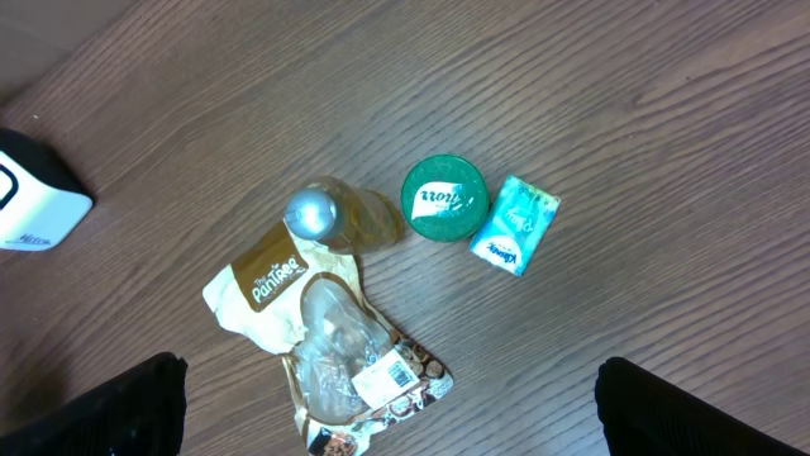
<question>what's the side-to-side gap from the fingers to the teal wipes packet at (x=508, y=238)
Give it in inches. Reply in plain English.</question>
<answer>3.5 inches to the right to line up with the teal wipes packet at (x=508, y=238).</answer>
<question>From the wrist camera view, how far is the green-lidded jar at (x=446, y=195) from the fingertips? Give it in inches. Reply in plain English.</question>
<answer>The fingertips are 8.4 inches from the green-lidded jar at (x=446, y=195).</answer>
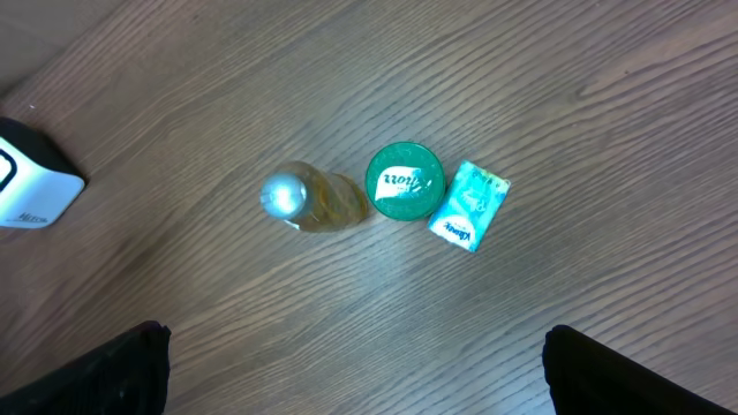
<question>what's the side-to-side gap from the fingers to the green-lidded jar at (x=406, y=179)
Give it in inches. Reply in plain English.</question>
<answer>1.2 inches to the right to line up with the green-lidded jar at (x=406, y=179).</answer>
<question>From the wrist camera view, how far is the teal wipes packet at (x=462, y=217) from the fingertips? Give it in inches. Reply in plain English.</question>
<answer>The fingertips are 10.8 inches from the teal wipes packet at (x=462, y=217).</answer>
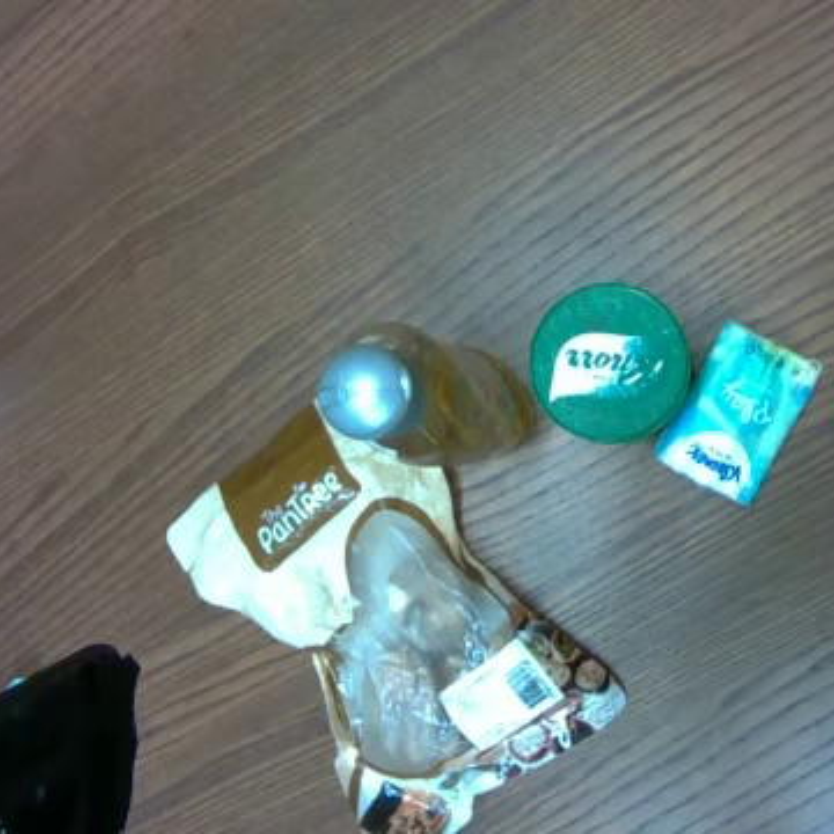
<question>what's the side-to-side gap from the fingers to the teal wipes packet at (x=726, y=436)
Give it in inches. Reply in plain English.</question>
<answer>3.5 inches to the right to line up with the teal wipes packet at (x=726, y=436).</answer>
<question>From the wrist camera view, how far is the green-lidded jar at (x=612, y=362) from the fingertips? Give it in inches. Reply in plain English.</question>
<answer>The fingertips are 8.4 inches from the green-lidded jar at (x=612, y=362).</answer>
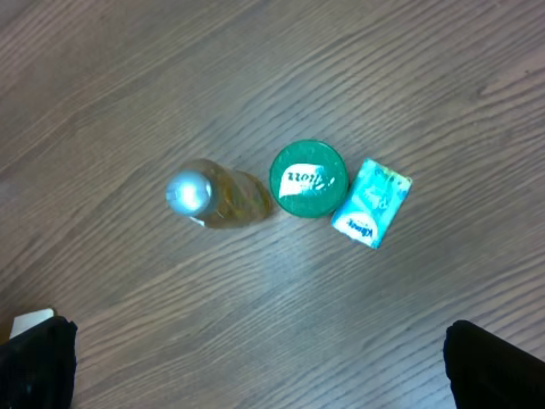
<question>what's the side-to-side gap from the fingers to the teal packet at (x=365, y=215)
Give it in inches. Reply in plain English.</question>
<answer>3.5 inches to the right to line up with the teal packet at (x=365, y=215).</answer>
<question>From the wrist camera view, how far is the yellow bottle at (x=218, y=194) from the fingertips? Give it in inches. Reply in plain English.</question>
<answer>The fingertips are 6.2 inches from the yellow bottle at (x=218, y=194).</answer>
